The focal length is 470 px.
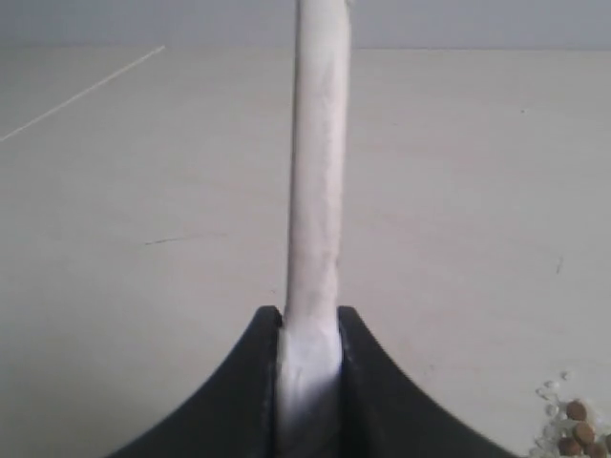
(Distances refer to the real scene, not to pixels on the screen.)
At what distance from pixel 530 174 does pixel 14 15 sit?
3.177 ft

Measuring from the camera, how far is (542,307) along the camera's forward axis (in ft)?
0.79

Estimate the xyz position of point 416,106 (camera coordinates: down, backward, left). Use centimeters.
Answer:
(-9.5, -42.9, -10.3)

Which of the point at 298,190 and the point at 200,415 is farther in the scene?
the point at 298,190

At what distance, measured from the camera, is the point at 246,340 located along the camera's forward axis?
9.7cm

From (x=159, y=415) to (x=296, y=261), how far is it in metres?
0.18

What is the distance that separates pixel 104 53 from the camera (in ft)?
2.50

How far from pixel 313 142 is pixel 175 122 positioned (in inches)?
17.54

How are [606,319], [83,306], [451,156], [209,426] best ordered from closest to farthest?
[209,426]
[606,319]
[83,306]
[451,156]

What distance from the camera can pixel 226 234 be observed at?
0.34m

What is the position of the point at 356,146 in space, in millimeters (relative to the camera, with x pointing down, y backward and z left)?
(-54, -396, -44)

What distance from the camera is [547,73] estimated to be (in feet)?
1.40

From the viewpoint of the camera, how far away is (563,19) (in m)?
0.44

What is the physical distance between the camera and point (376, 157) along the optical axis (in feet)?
1.23

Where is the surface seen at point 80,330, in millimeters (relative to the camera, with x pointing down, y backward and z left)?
(74, -292, 137)

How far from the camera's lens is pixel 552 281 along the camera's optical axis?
252 mm

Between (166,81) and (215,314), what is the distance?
41.7cm

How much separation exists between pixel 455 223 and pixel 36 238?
323 mm

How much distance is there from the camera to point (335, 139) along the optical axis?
92 millimetres

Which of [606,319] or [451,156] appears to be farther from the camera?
[451,156]

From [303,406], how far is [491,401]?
0.499 ft

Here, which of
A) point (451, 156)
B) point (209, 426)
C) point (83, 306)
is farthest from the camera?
point (451, 156)
